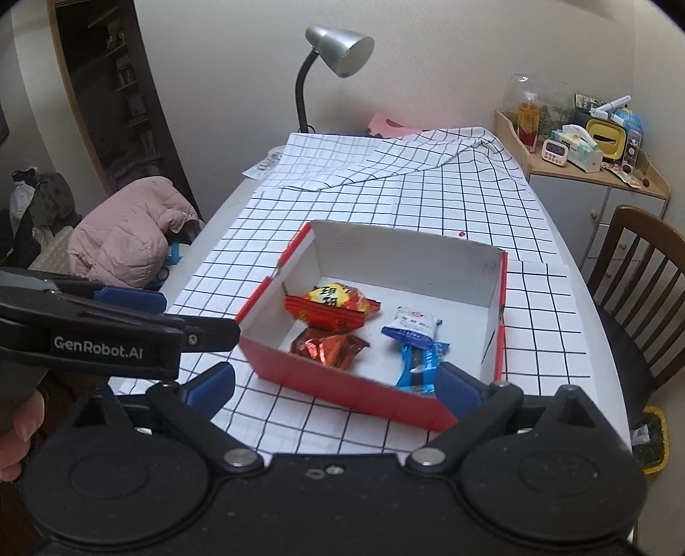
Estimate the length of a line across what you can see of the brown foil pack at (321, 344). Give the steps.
True size ≈ 7.7 cm
Endpoints: (297, 337), (357, 355)
Size in pixels = √((357 - 297)² + (355 - 337)²) = 63 px
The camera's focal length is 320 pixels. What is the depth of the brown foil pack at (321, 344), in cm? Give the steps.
Distance = focal length × true size / size in pixels = 320 × 7.7 / 63 = 39.1 cm
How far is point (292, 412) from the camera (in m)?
0.373
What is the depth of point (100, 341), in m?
0.090
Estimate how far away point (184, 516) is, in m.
0.038
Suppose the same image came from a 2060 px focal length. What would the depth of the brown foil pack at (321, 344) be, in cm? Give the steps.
Distance = focal length × true size / size in pixels = 2060 × 7.7 / 63 = 251.8 cm
